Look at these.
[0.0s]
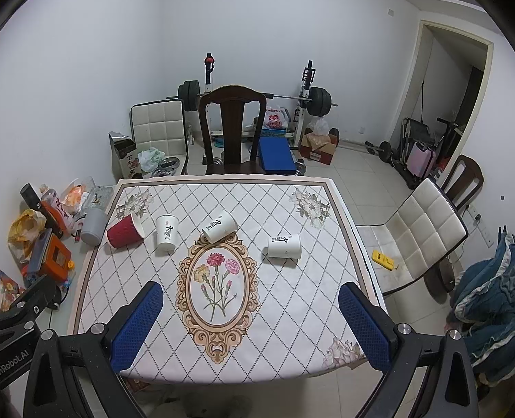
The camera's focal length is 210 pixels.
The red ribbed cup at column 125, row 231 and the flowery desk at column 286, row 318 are 50.6 cm apart.
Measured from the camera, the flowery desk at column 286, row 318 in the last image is 47.2 cm away.
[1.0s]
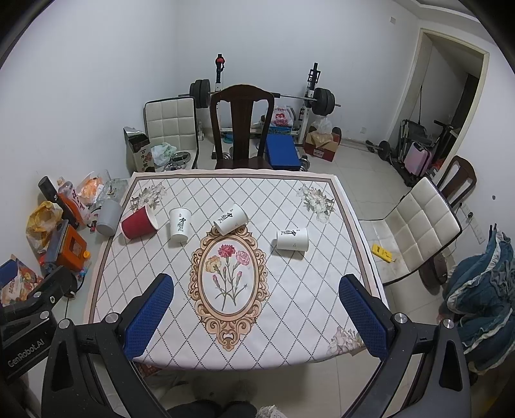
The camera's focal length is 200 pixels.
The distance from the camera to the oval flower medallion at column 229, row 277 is 52.7 cm.
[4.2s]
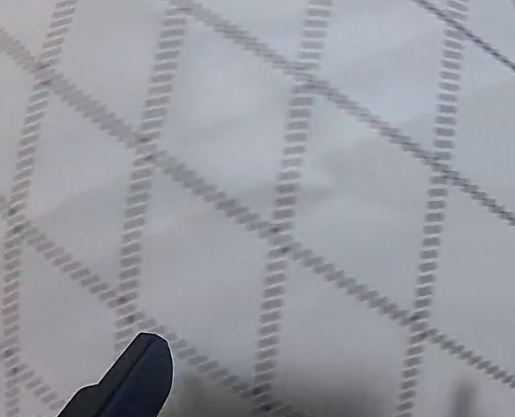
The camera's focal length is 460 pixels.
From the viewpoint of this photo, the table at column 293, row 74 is 17.4 cm away.
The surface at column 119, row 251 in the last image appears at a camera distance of 17.7 cm.
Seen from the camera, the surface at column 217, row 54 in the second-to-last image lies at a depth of 145.4 cm.
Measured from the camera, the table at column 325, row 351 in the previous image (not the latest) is 40.6 cm away.
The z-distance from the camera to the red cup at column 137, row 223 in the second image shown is 52.8 cm.
